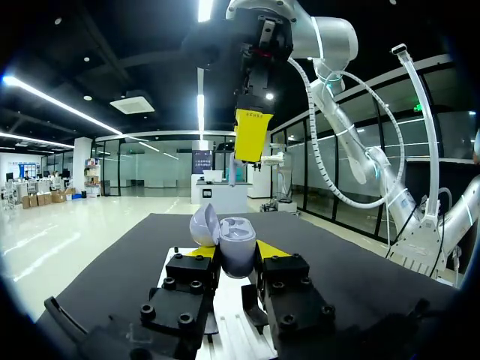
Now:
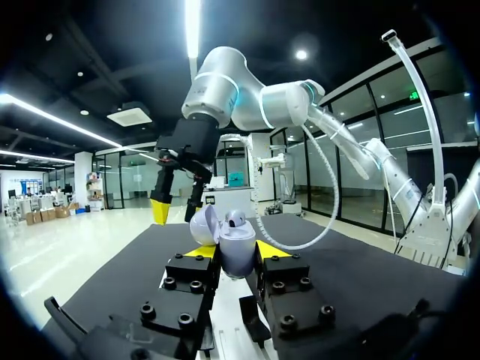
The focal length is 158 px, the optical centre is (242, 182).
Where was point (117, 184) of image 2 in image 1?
[115, 172]
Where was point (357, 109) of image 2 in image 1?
[360, 115]
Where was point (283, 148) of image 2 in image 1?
[283, 147]
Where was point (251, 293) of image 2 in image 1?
[252, 284]
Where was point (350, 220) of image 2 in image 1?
[344, 224]
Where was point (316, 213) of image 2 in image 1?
[311, 214]
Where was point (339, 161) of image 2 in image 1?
[338, 165]
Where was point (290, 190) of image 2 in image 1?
[287, 189]
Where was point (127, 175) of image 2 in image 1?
[125, 162]
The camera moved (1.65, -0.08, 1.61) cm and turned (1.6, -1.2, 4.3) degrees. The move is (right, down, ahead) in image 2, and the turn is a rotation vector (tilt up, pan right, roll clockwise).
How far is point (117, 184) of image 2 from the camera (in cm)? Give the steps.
Same point in image 1: (115, 172)
Lens distortion: too large to triangulate
Depth by eye ≈ 399.4 cm
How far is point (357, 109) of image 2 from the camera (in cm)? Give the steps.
Same point in image 1: (360, 115)
Lens distortion: too large to triangulate
Depth by eye ≈ 192.8 cm
